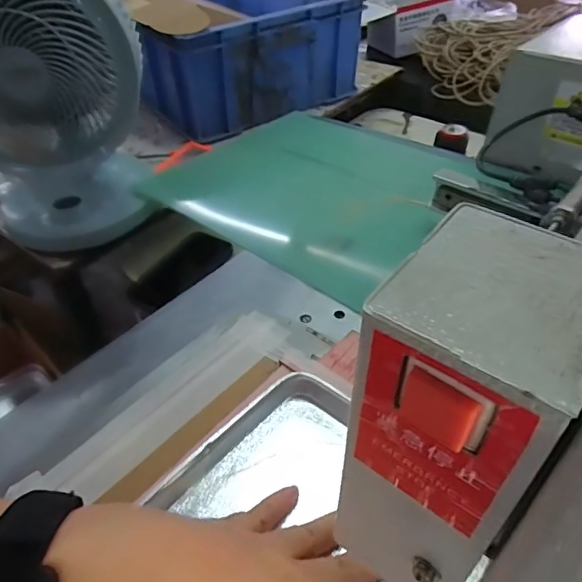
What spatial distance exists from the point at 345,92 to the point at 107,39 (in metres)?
0.533

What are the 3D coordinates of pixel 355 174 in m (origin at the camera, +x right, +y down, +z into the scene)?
(0.082, -0.151, 0.651)

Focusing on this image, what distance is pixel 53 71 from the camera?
0.468 m

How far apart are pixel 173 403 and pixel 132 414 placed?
1.17 inches

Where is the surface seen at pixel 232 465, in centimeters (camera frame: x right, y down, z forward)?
(-3.9, 11.5, 33.6)

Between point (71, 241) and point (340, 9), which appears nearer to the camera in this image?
point (71, 241)

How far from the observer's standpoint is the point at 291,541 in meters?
0.280

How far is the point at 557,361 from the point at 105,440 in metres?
0.324

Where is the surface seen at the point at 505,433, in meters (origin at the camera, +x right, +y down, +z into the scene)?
(0.042, 0.028, 0.103)

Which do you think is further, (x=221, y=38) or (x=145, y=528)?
(x=221, y=38)

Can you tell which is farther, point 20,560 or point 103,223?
point 103,223

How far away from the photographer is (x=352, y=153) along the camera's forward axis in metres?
0.677

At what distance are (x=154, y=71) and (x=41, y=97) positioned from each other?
1.105 ft

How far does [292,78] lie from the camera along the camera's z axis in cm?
80.7

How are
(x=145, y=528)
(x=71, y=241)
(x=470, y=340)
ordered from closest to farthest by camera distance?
(x=470, y=340), (x=145, y=528), (x=71, y=241)

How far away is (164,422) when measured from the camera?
365mm

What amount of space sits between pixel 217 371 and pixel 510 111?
0.451m

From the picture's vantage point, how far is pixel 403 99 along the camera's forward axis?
101.0 centimetres

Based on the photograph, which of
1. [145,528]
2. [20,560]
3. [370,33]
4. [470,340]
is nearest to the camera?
[470,340]

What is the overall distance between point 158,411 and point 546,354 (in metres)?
0.318

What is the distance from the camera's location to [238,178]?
63.5 centimetres

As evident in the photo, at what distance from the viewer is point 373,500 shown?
156 mm

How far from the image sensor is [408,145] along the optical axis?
0.699 meters
